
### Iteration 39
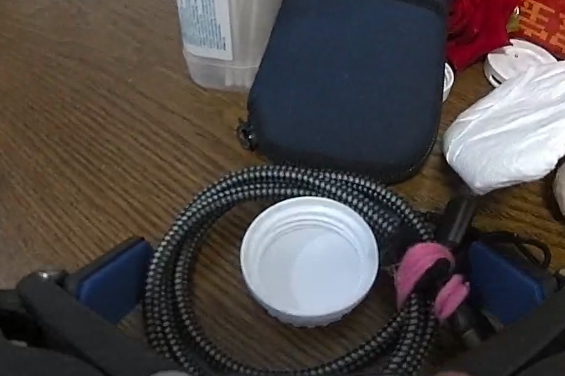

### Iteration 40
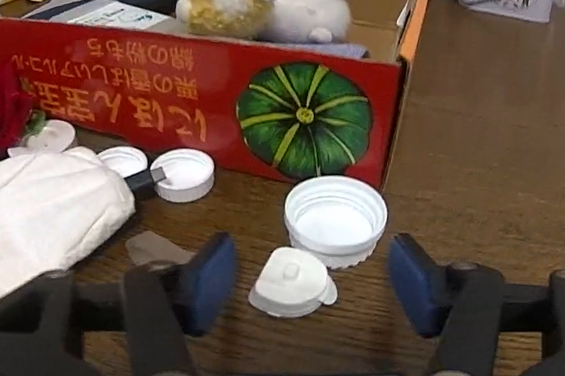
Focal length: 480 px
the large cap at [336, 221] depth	18.9 centimetres.
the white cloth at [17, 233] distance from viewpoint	16.5 centimetres.
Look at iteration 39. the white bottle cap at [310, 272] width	3.9 centimetres.
